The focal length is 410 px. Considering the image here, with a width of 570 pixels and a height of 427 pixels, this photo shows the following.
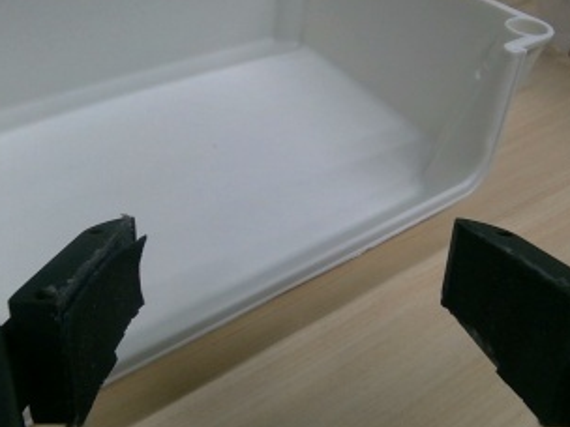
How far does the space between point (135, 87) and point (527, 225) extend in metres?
0.246

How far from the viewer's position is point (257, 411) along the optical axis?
14.8 centimetres

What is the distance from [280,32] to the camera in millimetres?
312

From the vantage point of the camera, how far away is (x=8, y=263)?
178 millimetres

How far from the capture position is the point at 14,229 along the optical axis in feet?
0.622

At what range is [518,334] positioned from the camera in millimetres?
81

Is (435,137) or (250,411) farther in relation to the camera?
(435,137)

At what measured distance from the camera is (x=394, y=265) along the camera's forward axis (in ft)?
0.635

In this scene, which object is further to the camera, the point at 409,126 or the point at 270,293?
the point at 409,126

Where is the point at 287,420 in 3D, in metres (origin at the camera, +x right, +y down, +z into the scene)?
(0.001, 0.075, 0.147)

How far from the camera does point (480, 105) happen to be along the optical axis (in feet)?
0.587

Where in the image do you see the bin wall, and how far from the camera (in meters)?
(460, 150), 0.196 meters

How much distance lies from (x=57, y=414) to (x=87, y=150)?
0.629 feet

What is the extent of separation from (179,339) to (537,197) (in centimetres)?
20.0

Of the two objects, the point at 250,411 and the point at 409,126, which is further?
the point at 409,126

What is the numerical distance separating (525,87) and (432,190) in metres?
0.147

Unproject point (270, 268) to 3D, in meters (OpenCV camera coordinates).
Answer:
(-0.007, 0.025, 0.183)

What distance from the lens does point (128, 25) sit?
10.02 inches
